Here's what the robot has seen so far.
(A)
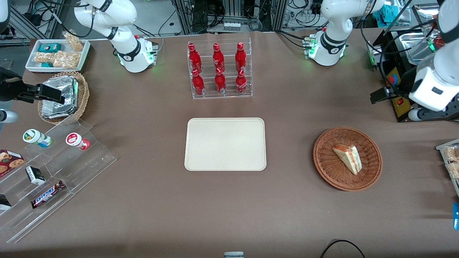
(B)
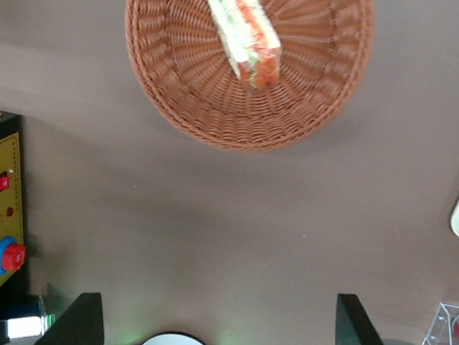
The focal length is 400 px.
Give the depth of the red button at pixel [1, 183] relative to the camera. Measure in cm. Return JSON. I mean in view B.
{"value_cm": 57}
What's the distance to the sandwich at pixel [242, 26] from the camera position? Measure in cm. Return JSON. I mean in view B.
{"value_cm": 42}
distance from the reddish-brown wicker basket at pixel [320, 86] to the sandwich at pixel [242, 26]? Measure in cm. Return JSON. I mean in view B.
{"value_cm": 15}
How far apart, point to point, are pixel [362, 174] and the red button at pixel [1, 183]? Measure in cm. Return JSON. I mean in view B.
{"value_cm": 51}
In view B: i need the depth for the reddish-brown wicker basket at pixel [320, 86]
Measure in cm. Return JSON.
{"value_cm": 51}
